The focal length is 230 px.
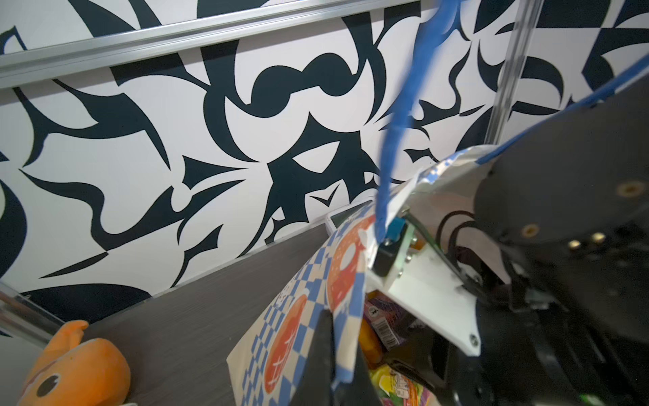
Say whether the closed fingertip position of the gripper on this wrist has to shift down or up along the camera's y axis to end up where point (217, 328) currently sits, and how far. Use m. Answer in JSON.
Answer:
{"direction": "down", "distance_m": 0.175}

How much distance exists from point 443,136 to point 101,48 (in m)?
0.762

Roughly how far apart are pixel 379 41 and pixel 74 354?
70.3 cm

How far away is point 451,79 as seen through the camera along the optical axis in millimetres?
612

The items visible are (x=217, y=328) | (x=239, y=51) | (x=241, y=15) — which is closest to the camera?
(x=241, y=15)

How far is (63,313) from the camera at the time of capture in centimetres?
45.0

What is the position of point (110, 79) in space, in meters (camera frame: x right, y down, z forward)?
(-0.321, -0.159, 0.329)

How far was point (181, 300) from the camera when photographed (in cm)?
46.5

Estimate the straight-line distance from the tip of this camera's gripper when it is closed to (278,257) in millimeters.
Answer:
447

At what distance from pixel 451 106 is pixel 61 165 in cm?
84.5

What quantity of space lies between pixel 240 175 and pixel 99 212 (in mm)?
244

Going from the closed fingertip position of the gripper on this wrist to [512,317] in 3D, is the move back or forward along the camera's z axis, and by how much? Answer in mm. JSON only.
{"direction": "forward", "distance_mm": 24}

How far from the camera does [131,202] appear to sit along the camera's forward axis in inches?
16.42

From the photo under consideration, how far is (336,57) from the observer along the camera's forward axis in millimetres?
458

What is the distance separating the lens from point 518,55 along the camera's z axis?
639mm

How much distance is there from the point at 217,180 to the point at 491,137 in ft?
2.834

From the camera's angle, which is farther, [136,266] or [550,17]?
[550,17]

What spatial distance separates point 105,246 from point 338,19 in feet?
1.960

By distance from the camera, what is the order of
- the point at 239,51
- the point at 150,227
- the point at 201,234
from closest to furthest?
the point at 239,51 < the point at 150,227 < the point at 201,234

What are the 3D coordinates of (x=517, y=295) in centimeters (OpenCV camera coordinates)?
(9.8, 4.9, 11.9)

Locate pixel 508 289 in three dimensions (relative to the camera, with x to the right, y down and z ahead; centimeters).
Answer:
(10.0, 4.9, 12.7)

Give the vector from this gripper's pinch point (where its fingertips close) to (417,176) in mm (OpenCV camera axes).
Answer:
(44, -60, 19)

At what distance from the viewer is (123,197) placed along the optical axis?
408 mm

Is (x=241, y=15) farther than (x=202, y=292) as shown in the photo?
No

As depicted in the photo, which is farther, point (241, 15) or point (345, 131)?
point (345, 131)

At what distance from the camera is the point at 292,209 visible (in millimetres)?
577

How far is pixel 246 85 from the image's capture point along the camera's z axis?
0.411 meters
